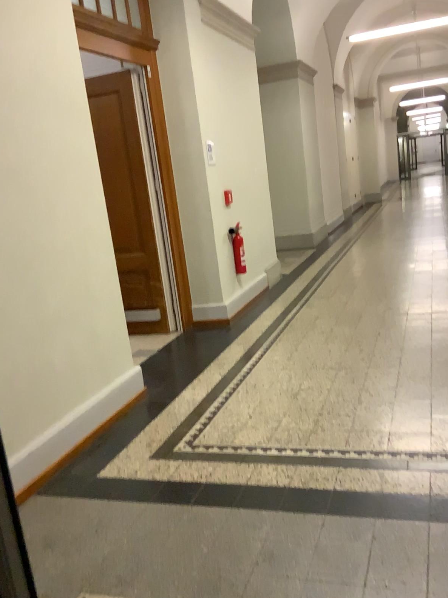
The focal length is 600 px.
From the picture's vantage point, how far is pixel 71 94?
140 inches

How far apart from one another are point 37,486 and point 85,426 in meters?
0.52

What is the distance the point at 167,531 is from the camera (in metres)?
2.52

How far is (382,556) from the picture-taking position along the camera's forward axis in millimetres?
2165

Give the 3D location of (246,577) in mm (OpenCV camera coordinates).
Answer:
(83, 996, 2158)

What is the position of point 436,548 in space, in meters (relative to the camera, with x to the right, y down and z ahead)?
(0.77, 0.90, 2.18)

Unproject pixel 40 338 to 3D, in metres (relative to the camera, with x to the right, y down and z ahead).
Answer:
(-0.95, 0.20, 3.13)

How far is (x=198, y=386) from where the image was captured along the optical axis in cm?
426

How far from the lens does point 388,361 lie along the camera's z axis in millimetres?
4277

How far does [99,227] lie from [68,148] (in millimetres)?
529

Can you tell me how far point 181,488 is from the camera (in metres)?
2.86

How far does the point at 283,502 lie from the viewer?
8.63ft

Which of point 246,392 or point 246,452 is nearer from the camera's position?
point 246,452

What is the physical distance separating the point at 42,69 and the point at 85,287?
4.04 feet

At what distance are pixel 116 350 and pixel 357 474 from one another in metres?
1.80

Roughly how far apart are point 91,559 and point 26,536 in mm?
392

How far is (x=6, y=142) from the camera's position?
297 cm

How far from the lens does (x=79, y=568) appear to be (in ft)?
7.62

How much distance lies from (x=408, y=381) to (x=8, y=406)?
2.42 m
